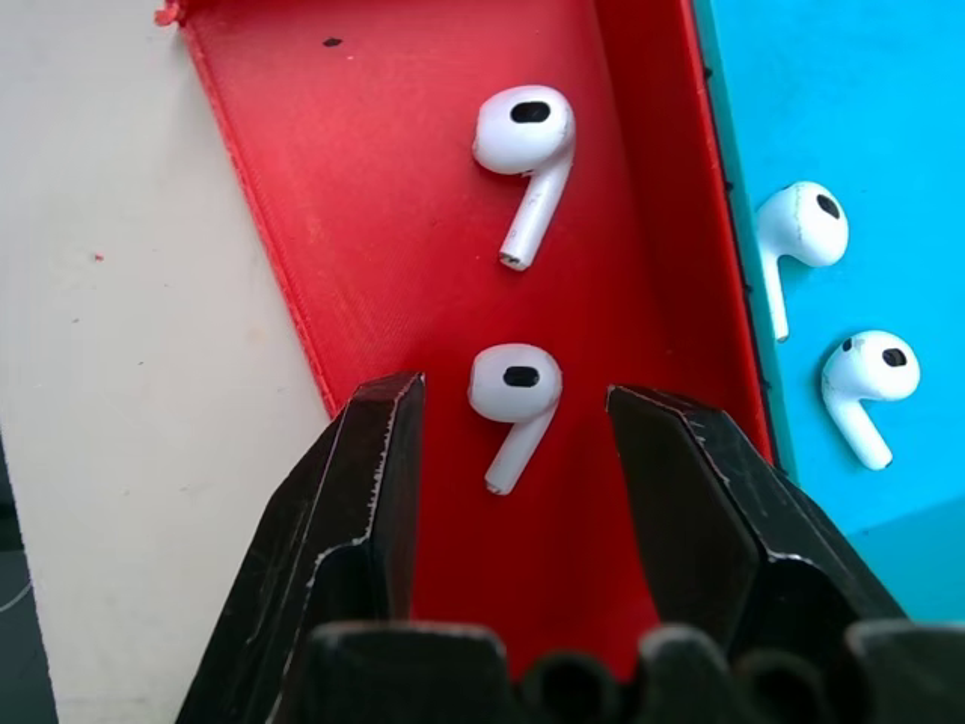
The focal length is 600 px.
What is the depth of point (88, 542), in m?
0.121
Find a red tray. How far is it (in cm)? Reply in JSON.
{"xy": [380, 219], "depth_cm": 11.3}
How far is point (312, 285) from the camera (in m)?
0.114
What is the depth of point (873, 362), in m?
0.119
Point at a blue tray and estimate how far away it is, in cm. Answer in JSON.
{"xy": [839, 97], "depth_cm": 11.8}
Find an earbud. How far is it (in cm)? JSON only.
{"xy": [523, 127], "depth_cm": 10.4}
